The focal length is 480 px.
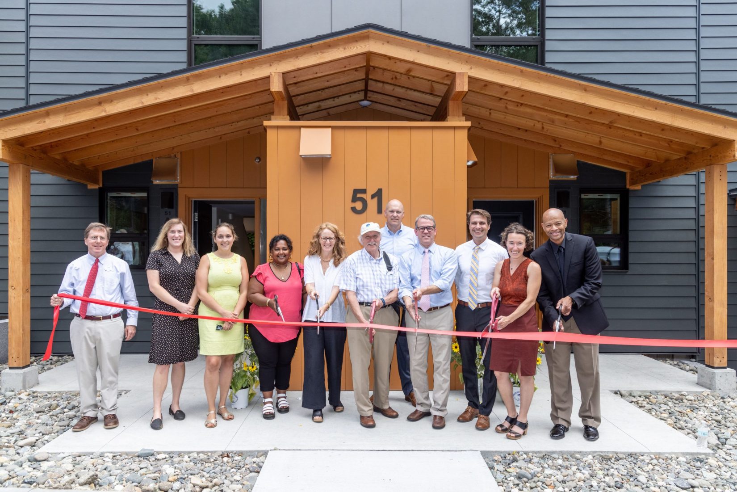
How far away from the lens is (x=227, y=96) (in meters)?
4.66

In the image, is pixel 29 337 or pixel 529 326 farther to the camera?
pixel 29 337

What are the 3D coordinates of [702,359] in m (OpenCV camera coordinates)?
(4.59, 1.57, 6.53)

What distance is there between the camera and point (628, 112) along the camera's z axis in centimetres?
445

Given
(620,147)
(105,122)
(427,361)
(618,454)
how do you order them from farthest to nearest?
(620,147) > (105,122) > (427,361) > (618,454)

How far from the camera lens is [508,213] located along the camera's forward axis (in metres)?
7.55

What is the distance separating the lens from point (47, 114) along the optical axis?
4434mm

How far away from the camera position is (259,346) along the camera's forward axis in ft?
12.6

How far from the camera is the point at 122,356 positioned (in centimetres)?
630

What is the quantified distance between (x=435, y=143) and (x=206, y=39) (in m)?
3.96

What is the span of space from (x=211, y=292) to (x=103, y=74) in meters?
4.62

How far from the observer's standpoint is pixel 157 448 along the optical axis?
3309mm

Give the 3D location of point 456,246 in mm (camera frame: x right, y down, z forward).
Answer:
(840, 4, 4523)

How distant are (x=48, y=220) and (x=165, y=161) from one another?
1.78 meters

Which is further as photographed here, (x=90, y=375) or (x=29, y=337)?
(x=29, y=337)

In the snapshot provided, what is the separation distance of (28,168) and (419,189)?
4.00m

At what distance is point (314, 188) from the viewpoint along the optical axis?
181 inches

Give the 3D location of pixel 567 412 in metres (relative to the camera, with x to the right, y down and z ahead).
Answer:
(1.47, 1.23, 3.51)

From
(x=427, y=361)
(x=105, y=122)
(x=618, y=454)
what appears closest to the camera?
(x=618, y=454)

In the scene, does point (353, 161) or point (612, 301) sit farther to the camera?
point (612, 301)

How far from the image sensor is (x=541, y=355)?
4957 mm

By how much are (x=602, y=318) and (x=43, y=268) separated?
6846 millimetres

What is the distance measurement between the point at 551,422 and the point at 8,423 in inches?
175
